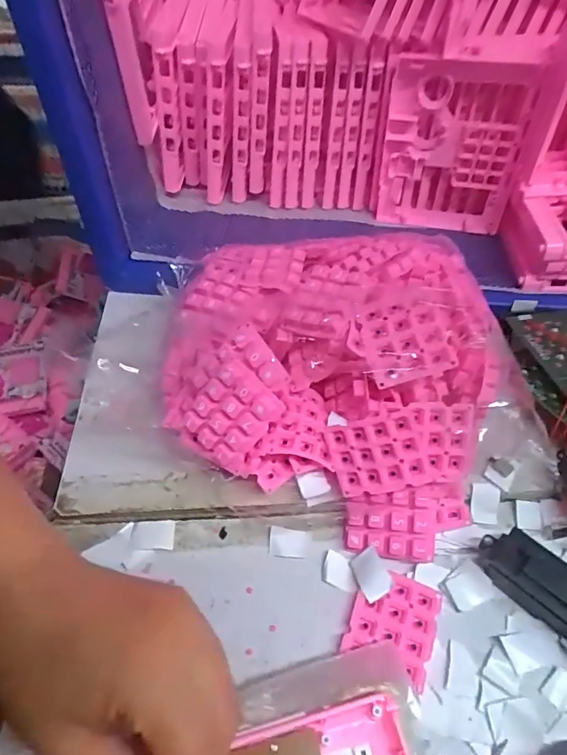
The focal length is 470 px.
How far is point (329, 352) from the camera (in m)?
0.297
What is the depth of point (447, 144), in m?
0.461
